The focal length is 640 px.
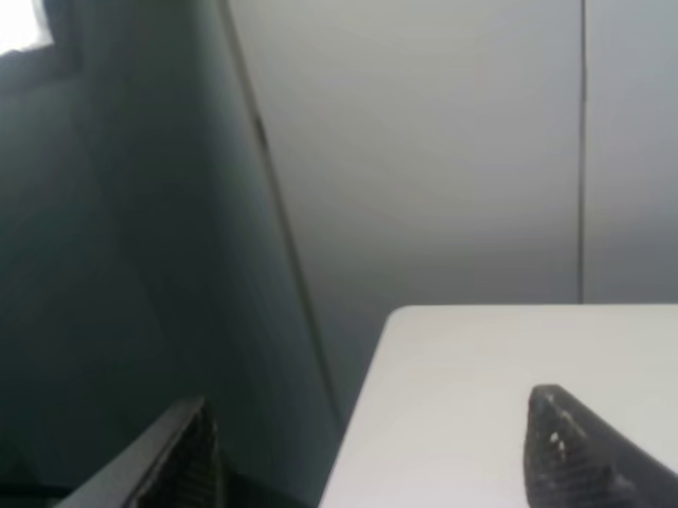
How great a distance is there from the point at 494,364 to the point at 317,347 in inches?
17.42

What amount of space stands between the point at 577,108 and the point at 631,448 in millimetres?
741

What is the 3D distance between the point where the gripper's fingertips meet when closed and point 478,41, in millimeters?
704

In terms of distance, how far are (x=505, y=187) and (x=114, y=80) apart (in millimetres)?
558

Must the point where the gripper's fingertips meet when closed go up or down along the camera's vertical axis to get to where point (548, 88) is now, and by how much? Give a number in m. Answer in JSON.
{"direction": "up", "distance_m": 0.231}

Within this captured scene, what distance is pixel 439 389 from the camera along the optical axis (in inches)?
29.49

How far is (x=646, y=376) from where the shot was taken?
0.704 m

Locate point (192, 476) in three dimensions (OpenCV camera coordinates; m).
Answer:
(-0.025, 0.036, 0.105)

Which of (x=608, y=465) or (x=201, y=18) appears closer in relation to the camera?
(x=608, y=465)

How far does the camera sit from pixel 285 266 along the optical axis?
1050 millimetres

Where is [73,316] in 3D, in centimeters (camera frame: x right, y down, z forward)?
(-45.3, 9.8, 108.1)

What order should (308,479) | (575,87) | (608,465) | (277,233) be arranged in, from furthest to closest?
(308,479) → (277,233) → (575,87) → (608,465)

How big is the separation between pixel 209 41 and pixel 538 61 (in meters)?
0.416

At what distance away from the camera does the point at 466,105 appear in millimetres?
801

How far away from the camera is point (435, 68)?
78.4 centimetres

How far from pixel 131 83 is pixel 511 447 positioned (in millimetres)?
682

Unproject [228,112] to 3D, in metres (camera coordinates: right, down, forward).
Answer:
(-0.164, -0.204, 0.903)

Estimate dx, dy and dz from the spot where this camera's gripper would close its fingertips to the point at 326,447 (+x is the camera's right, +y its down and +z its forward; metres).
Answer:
(-0.041, 0.356, 1.195)

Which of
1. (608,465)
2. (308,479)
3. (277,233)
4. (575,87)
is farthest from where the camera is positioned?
(308,479)

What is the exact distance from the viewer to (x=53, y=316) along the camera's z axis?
1.047m

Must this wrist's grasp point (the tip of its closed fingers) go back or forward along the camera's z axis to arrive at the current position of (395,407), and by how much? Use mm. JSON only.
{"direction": "forward", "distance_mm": 613}

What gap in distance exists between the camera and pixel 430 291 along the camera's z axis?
3.256 feet

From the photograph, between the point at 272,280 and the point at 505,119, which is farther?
the point at 272,280

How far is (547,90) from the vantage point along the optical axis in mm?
765

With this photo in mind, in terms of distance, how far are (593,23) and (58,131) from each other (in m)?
0.723

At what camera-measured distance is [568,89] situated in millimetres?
760

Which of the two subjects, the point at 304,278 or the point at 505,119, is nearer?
the point at 505,119
